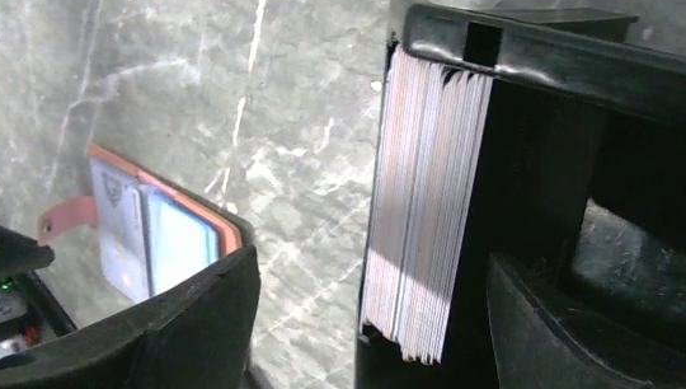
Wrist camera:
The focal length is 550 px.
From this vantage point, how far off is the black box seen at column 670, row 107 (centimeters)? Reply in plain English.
The black box seen at column 670, row 107 is at a depth of 7.9 centimeters.

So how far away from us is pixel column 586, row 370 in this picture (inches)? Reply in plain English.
Pixel column 586, row 370 lies at roughly 2.8 inches from the camera.

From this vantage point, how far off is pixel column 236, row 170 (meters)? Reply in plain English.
Along the camera's viewing axis, pixel column 236, row 170 is 0.286 meters out.

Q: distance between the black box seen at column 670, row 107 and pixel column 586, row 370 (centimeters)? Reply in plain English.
The black box seen at column 670, row 107 and pixel column 586, row 370 are 4.1 centimeters apart.

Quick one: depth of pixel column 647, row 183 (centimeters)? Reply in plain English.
The z-distance from the camera to pixel column 647, row 183 is 15.2 centimeters.

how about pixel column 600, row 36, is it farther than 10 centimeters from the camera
Yes

